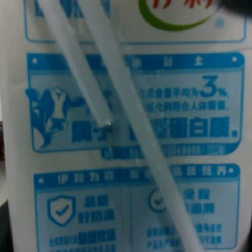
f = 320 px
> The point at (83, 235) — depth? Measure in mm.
Looks like 76 millimetres.
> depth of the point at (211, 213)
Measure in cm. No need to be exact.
It's roughly 8 centimetres from the lens.
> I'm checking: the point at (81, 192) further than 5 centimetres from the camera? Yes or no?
yes
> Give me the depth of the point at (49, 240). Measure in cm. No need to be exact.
About 7 centimetres from the camera.
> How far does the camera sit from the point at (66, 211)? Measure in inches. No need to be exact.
It's roughly 3 inches from the lens.
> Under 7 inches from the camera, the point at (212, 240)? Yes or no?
yes
